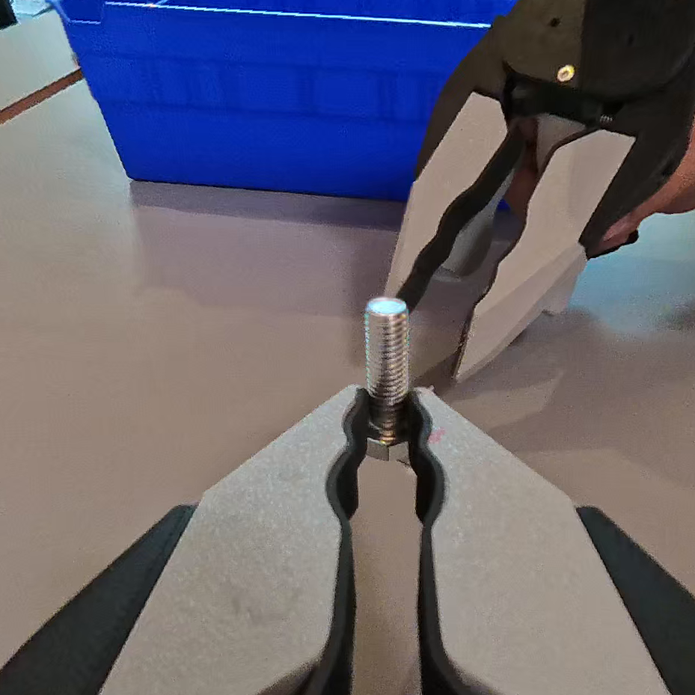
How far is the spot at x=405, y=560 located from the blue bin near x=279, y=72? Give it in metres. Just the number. 0.294
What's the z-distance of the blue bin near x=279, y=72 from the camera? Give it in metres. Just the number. 0.379
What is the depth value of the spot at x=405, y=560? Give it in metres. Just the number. 0.198
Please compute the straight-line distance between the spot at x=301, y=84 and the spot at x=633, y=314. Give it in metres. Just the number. 0.228
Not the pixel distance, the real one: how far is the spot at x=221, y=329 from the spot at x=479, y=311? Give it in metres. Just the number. 0.140
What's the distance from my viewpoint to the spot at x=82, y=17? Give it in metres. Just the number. 0.415
